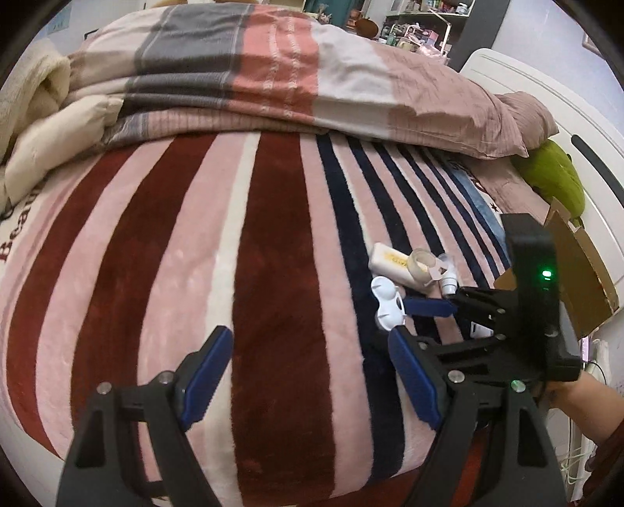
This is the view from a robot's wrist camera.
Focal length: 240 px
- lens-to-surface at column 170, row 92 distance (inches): 10.8
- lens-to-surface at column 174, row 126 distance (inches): 12.0
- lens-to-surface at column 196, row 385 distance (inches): 2.8
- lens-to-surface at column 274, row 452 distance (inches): 5.2
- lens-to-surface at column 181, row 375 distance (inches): 2.8
